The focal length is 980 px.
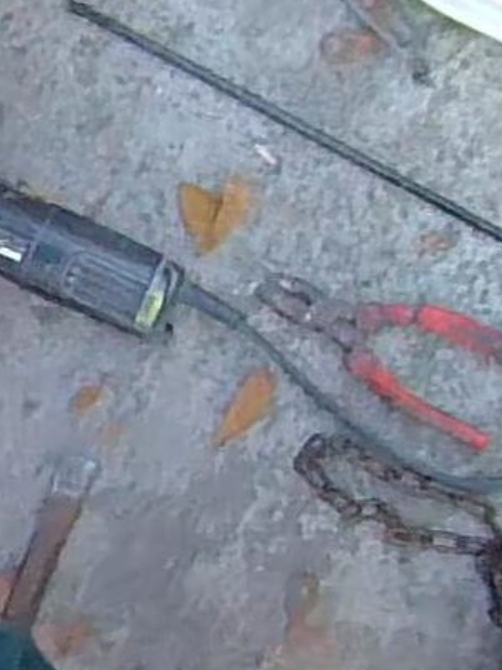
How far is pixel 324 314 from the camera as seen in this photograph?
0.66 metres

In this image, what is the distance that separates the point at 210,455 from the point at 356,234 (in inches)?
7.12

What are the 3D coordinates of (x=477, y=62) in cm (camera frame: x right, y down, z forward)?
(15.4, -18.5, 66.3)

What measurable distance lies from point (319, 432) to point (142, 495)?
0.420ft

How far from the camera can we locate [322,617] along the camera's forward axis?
0.67 meters

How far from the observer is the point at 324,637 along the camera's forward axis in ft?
2.19

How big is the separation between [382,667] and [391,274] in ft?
0.87

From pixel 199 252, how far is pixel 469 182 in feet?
0.63

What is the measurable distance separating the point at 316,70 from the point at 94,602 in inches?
15.54

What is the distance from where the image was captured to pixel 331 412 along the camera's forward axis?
0.66 m

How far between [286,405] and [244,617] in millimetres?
149

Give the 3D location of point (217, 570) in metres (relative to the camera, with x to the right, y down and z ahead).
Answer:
(-0.023, 0.161, 0.673)

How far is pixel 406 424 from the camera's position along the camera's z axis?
0.66 m

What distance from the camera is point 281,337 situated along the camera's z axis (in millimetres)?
663

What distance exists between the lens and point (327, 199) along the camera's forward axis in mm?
667

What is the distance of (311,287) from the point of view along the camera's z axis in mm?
661

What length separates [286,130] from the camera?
66.8cm

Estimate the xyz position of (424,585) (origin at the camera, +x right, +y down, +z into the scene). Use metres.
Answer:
(0.118, 0.170, 0.664)
